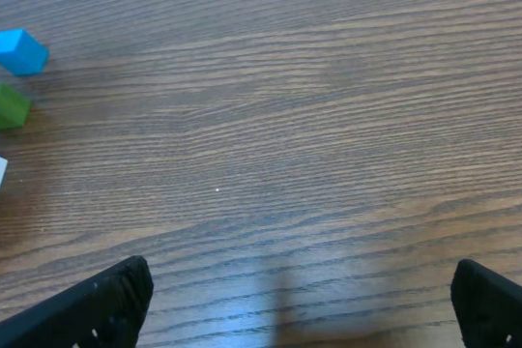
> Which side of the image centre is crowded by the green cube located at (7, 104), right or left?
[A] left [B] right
A
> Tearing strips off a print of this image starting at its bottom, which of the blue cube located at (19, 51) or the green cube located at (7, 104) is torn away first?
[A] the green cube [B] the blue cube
A
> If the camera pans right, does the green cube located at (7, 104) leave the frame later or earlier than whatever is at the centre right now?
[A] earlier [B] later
A
